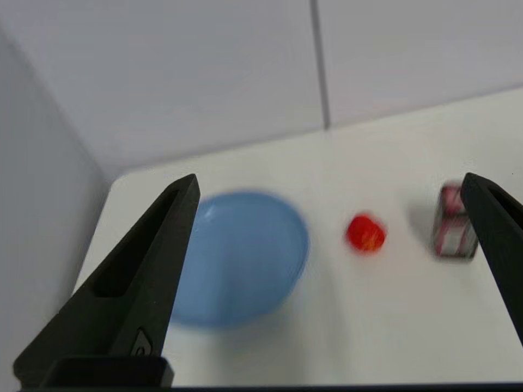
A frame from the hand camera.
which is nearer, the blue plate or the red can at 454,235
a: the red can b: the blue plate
a: the red can
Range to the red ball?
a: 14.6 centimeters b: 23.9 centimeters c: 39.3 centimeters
c: 39.3 centimeters
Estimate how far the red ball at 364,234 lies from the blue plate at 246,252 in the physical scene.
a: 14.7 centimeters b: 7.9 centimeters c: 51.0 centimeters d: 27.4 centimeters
a: 14.7 centimeters
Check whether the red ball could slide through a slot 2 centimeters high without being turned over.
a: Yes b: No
b: No
